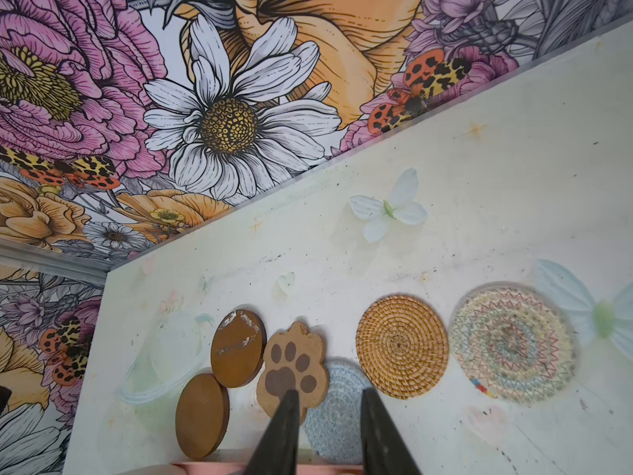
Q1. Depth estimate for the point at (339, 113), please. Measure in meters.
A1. 0.421m

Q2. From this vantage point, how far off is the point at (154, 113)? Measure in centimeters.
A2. 40.1cm

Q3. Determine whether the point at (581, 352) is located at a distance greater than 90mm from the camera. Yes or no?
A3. yes

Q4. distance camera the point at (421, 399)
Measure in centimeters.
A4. 27.7cm

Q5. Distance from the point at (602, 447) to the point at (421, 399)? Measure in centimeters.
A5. 14.4cm

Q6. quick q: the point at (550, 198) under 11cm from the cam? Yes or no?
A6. no

